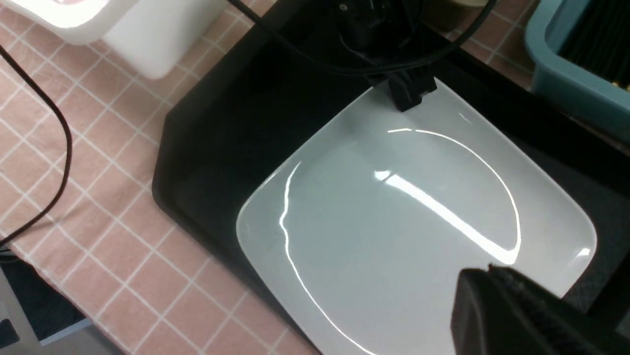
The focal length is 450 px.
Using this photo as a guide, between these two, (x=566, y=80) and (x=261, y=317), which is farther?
(x=261, y=317)

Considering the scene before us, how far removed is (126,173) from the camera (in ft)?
1.48

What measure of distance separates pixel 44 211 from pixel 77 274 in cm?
7.7

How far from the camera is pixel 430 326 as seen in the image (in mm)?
378

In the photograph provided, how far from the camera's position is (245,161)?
43.6 cm

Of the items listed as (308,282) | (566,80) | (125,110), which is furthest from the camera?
(125,110)

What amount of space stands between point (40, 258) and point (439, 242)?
0.38 m

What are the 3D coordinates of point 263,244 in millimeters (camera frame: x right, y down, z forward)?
(-56, 54, 411)

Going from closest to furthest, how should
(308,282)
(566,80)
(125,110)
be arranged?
(566,80), (308,282), (125,110)

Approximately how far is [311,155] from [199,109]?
0.383ft

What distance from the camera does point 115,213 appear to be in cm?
43.9

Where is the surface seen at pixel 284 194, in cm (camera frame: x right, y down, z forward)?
(-3.7, 0.8, 42.0)

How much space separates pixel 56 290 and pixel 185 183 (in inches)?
6.23

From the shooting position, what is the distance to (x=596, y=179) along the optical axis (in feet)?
1.31

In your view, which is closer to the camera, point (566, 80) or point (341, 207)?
point (566, 80)

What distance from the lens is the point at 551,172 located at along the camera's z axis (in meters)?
0.41

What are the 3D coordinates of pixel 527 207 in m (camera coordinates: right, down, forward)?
(0.180, 0.020, 0.397)

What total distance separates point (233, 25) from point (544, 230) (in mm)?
370

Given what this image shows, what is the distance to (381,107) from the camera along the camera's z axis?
1.417ft

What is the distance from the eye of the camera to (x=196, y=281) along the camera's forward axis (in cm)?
41.4

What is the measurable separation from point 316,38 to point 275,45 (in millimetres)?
45

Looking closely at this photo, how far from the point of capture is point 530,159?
0.41 meters

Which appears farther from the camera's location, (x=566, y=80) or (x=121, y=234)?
(x=121, y=234)
